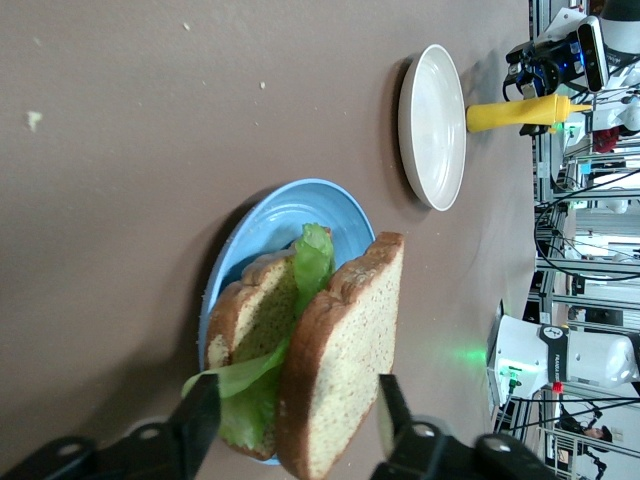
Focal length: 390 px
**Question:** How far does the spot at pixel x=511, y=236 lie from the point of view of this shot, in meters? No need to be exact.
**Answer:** 1.08 meters.

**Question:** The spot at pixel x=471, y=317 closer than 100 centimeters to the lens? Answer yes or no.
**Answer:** Yes.

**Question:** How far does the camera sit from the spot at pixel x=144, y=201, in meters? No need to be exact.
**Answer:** 0.20 meters.

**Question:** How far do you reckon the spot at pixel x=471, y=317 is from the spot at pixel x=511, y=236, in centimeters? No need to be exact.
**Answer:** 44 centimeters.

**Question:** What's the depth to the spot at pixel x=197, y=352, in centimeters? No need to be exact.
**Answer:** 23 centimeters.

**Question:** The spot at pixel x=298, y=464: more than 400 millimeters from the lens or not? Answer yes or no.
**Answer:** No.

